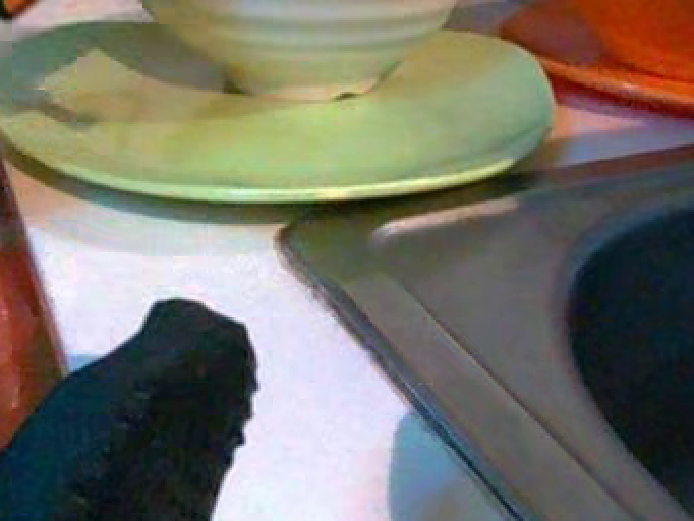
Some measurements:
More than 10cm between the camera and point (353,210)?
Yes.
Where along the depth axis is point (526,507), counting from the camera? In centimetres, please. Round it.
16cm.
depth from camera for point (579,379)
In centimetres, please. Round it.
20cm.
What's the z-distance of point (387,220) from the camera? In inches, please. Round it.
10in.
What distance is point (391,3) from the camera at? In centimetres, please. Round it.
30cm.
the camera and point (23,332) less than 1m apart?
Yes.
